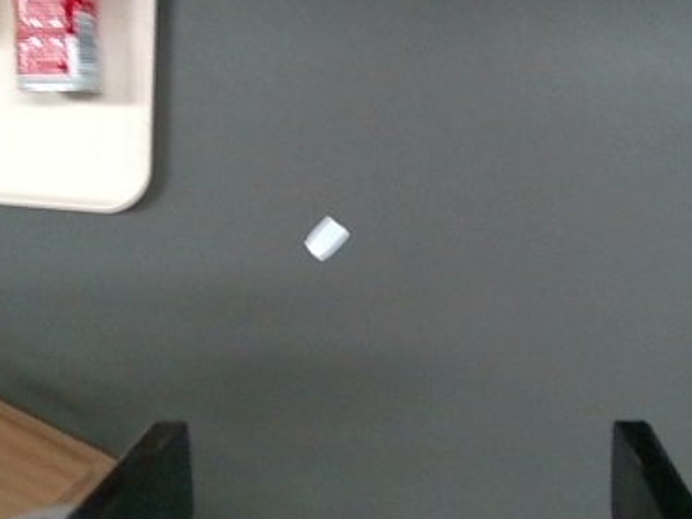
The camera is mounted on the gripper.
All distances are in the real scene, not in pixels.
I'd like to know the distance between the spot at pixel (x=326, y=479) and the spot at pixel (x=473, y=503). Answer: Approximately 112 millimetres.
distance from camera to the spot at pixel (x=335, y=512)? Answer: Approximately 567 millimetres.
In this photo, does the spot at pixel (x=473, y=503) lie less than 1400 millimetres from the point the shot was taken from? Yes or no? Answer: Yes.
